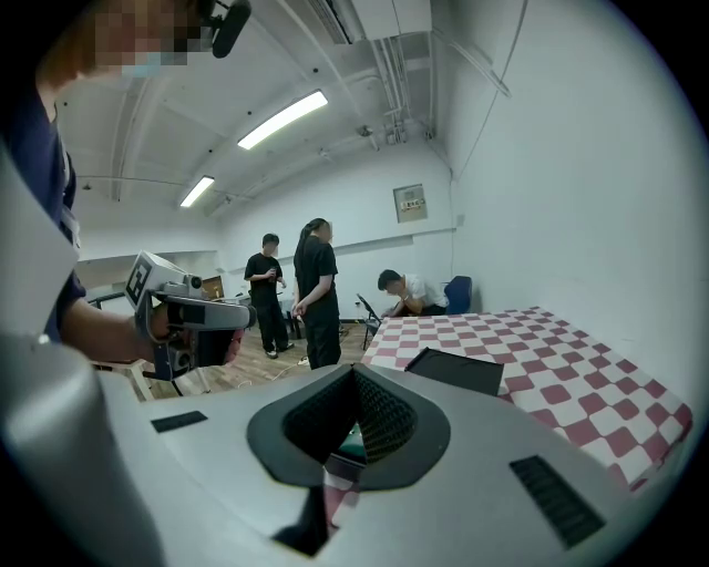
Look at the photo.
What is the Euclidean distance between the lid seen at (456, 370) and the spot at (374, 144)? Report lengths in metres. Format: JSON
Answer: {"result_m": 3.04}
how far away is the spot at (264, 267) from the camera in this shot
Report lengths in metres. Format: JSON
Answer: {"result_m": 1.88}
How far from the spot at (238, 276) is the spot at (264, 267)? Report lengths in metres. Format: JSON
Answer: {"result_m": 2.49}
Estimate the distance between the camera and the lid seen at (456, 370). Report lengths in metres. Format: JSON
Answer: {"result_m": 0.38}
Work out how far the spot at (342, 174) is from the camera's viewpoint. Report lengths in metres. Format: JSON
Answer: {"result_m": 2.62}
Between the spot at (506, 291) and the spot at (366, 208), which is nearer the lens? Format: JSON
Answer: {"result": "spot at (506, 291)"}
hey which is further back, the spot at (288, 161) or the spot at (374, 144)
Format: JSON
Answer: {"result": "spot at (288, 161)"}
If I'm looking through this camera, how far away is the spot at (238, 276)? Report lengths in metres. Format: JSON
Answer: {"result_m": 3.65}
